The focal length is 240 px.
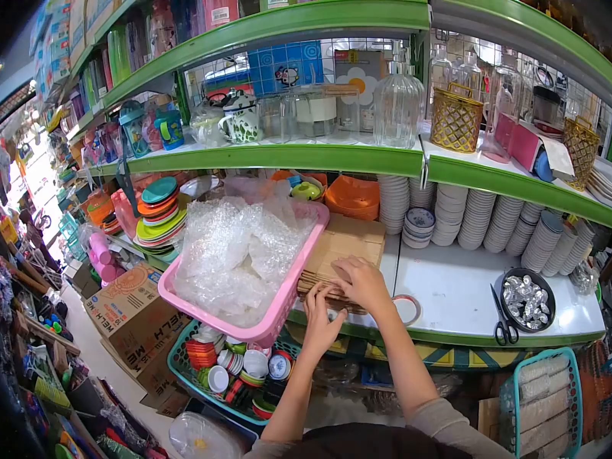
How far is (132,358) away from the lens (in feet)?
1.659

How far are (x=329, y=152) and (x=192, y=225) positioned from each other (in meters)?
0.387

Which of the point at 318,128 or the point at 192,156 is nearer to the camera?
the point at 318,128

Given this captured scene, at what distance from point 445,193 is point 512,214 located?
24.1 centimetres

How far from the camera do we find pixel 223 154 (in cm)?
43.7

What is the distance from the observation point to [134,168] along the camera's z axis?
0.568 meters

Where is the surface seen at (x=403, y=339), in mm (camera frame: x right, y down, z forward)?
(172, 201, 364)

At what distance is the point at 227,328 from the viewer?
0.372 m

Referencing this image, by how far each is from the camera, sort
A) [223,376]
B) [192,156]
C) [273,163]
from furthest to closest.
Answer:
[223,376] → [192,156] → [273,163]

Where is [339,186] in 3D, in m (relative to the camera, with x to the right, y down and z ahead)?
(0.109, -0.140, 0.756)

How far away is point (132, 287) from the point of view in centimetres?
64.5

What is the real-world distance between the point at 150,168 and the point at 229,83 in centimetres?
42.0

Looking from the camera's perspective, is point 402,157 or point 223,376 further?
point 223,376

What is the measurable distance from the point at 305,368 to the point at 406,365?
18.0cm

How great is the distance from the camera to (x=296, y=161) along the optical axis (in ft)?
1.299

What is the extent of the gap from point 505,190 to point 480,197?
0.720 feet

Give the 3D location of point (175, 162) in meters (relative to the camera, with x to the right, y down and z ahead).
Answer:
(-0.322, -0.161, 0.494)

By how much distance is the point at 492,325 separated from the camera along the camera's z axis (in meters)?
0.404

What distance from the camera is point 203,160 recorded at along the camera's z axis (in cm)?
46.1

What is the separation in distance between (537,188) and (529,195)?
23 millimetres

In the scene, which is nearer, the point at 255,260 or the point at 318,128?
the point at 318,128

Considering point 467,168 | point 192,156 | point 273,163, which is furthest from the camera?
point 192,156

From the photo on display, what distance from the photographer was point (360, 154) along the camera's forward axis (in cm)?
35.3
